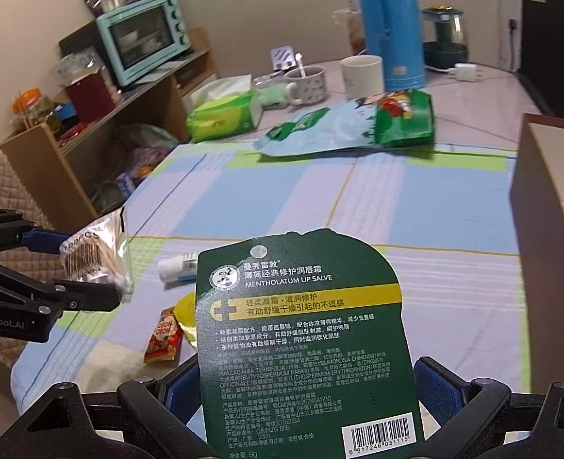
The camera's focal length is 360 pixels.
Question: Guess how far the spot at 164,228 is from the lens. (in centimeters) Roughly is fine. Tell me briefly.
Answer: The camera sees the spot at 164,228 at a depth of 51 cm.

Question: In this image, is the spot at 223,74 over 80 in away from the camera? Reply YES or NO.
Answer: NO.

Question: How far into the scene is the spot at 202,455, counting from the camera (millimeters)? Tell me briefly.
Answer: Looking through the camera, the spot at 202,455 is about 57 mm away.

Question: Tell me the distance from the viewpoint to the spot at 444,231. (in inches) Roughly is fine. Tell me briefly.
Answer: The distance between the lens and the spot at 444,231 is 15 in.

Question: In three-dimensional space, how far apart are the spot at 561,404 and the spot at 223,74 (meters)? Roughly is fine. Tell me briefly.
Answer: The spot at 223,74 lies at a distance from the spot at 561,404 of about 1.71 m.

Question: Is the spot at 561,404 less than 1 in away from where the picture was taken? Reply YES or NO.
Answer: NO.

